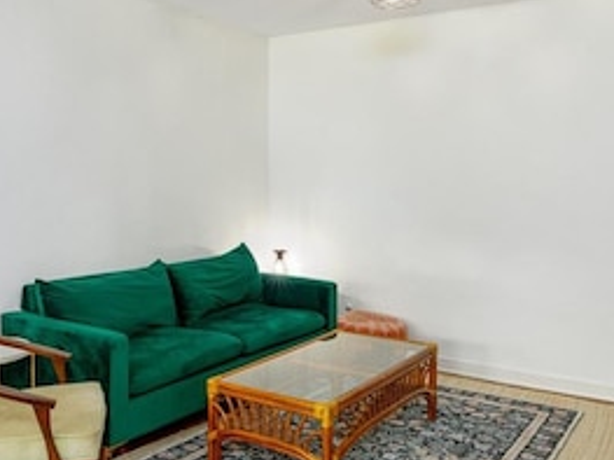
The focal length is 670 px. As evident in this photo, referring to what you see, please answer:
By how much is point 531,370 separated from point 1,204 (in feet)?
11.5

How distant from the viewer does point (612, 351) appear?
4512 millimetres

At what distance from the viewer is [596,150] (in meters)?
4.44

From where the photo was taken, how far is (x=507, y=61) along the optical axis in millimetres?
4632

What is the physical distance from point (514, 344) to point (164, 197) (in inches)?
100

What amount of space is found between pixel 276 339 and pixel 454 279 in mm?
1439

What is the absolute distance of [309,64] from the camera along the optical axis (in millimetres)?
5391

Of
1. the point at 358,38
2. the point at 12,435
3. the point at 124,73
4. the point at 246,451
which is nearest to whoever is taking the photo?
the point at 12,435

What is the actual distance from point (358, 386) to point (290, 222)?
255 cm

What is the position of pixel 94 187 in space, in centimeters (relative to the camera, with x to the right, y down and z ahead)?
(-131, -26, 400)

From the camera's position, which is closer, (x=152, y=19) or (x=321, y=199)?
(x=152, y=19)

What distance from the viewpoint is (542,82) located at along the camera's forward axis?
4.55 meters

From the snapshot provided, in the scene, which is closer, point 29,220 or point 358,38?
point 29,220

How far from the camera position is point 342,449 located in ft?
9.93

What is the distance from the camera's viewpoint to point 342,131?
5.29 metres

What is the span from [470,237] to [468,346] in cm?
76

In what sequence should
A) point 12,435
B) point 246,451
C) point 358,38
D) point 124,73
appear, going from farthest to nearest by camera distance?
point 358,38
point 124,73
point 246,451
point 12,435

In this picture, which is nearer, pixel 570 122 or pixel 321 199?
pixel 570 122

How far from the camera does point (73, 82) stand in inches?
149

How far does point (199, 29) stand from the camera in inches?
188

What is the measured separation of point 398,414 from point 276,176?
2.33m

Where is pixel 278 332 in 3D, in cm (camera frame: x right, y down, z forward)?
(-20, 62, 427)

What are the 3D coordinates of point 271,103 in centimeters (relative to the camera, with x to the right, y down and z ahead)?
(-32, -108, 562)
